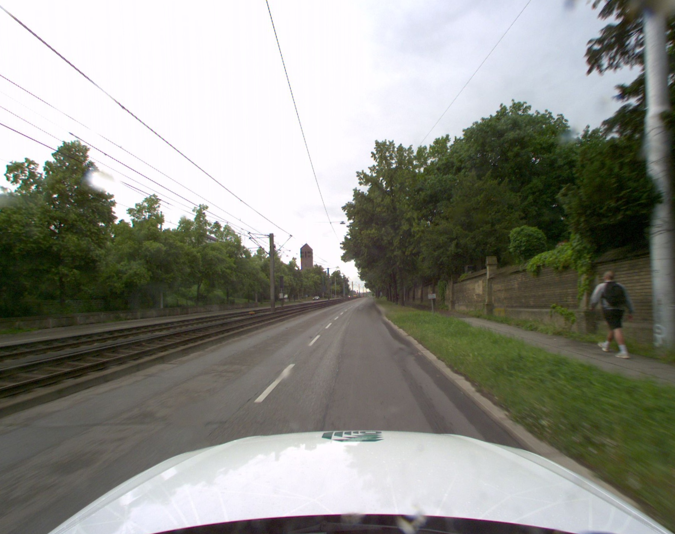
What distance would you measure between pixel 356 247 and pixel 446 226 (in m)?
12.6

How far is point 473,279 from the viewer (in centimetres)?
2213

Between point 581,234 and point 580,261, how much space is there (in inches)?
48.0

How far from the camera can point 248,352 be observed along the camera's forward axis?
10.1 metres

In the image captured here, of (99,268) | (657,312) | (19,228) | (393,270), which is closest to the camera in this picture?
(657,312)

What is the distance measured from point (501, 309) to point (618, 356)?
1031cm

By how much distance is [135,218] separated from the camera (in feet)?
120

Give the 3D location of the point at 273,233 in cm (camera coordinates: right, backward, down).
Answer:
(-608, -3537, -306)

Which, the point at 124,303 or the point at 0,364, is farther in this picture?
the point at 124,303

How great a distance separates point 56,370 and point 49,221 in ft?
70.9

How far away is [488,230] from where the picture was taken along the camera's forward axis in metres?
25.1

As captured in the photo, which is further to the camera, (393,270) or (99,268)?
(393,270)

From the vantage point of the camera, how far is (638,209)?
733cm

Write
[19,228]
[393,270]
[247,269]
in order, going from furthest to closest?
[247,269] → [393,270] → [19,228]

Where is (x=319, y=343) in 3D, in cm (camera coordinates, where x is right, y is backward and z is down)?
(-57, -1155, 242)

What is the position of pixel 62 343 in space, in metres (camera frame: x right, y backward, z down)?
(-10.06, -13.50, 2.77)

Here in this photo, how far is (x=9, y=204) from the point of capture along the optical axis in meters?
24.6

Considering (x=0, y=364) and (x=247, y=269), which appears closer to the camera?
(x=0, y=364)

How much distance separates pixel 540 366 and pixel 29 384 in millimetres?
8381

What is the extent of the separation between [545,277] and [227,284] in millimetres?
48412

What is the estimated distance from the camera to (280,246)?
35.0 meters

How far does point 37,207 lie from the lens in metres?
24.6

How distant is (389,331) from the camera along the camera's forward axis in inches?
589
